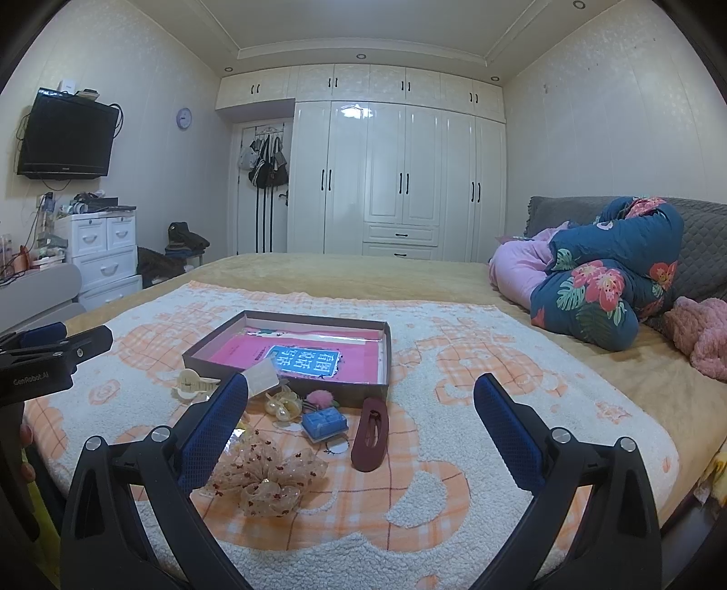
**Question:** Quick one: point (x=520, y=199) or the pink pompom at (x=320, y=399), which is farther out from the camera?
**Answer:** point (x=520, y=199)

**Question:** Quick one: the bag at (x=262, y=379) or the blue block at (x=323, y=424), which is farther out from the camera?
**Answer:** the bag

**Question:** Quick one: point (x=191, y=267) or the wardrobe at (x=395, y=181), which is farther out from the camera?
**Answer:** the wardrobe at (x=395, y=181)

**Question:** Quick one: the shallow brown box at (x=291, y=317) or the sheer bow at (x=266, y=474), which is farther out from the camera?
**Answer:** the shallow brown box

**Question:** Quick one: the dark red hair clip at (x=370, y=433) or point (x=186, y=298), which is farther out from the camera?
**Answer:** point (x=186, y=298)

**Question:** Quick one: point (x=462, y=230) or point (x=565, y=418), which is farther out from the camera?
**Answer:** point (x=462, y=230)

